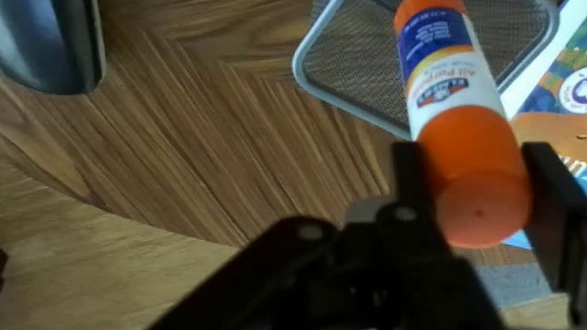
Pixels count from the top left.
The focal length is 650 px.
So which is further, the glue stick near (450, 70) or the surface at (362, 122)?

Looks like the surface at (362, 122).

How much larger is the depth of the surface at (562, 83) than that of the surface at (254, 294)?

289 mm, approximately.

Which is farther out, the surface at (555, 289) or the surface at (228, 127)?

I'd go with the surface at (228, 127).

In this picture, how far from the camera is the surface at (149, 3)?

Its depth is about 397 mm.

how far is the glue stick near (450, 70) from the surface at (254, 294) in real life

It's about 104 mm.

